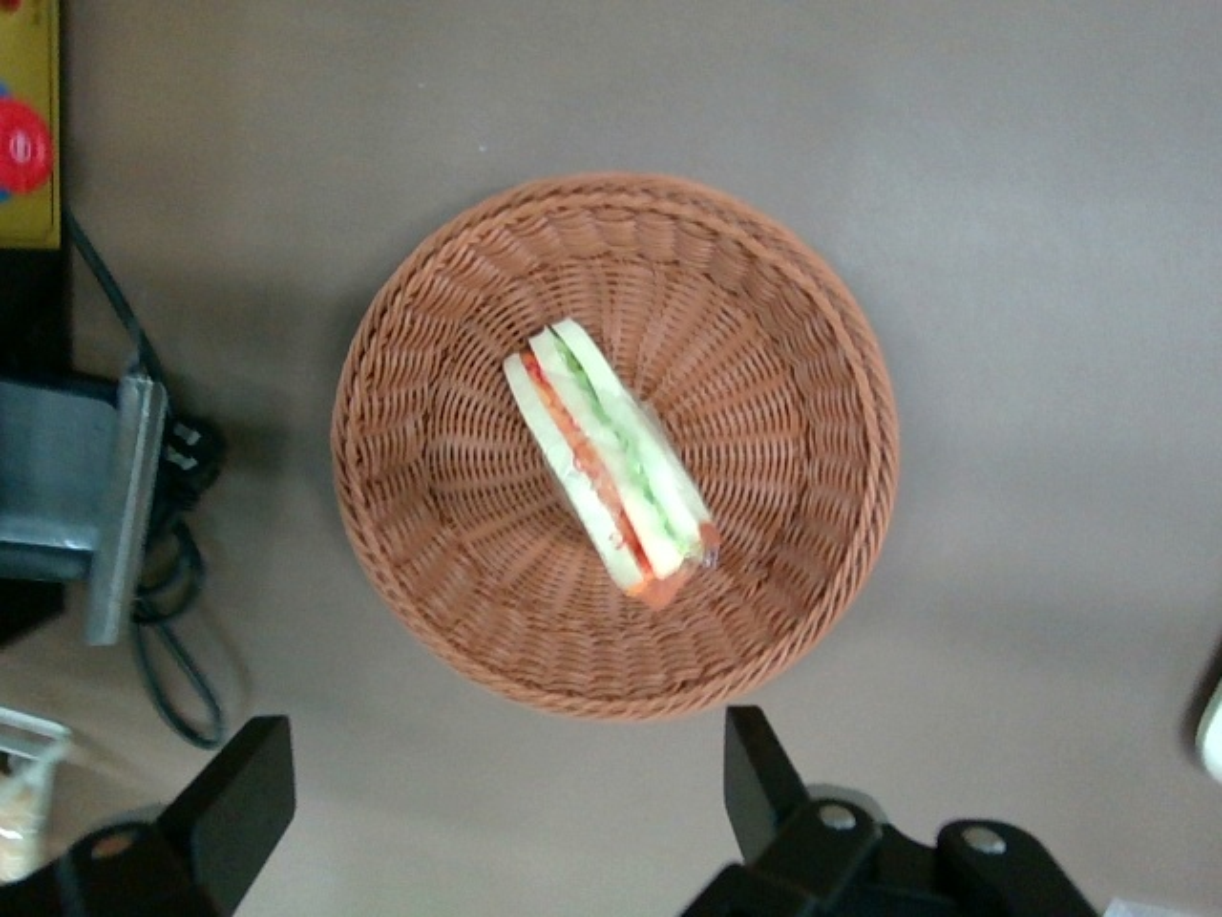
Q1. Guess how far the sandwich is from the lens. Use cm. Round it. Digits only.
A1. 34

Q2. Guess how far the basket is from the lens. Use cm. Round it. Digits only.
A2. 39

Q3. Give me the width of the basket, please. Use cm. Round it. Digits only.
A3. 29

